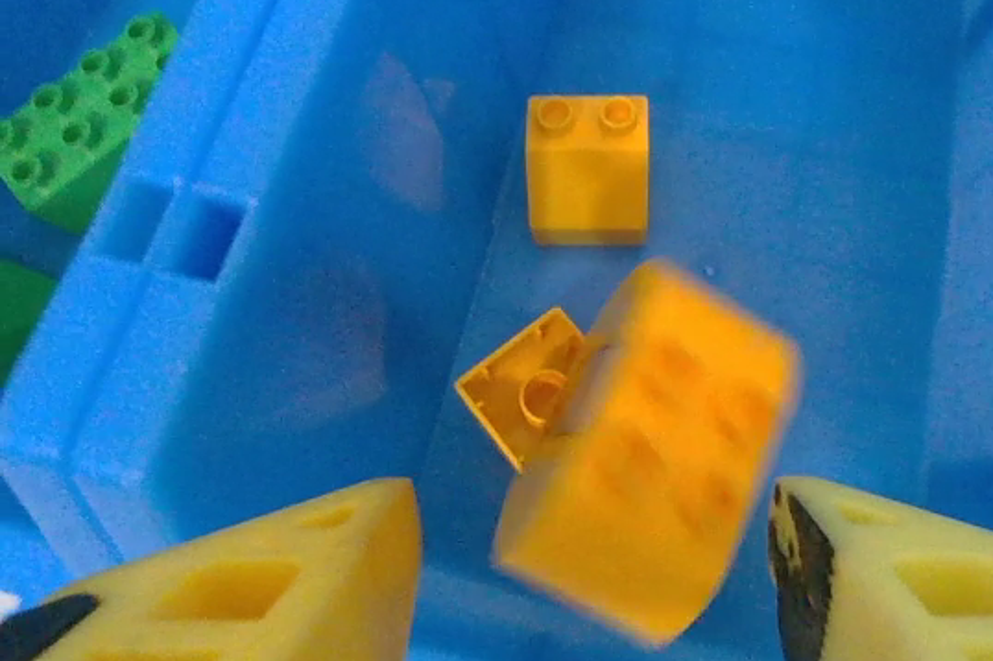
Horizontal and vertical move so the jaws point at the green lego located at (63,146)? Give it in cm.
left 14.7, up 0.8
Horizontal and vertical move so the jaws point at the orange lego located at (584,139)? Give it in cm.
left 0.1, up 1.4
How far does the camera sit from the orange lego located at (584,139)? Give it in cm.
18.6
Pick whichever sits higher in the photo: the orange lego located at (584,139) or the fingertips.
the orange lego located at (584,139)
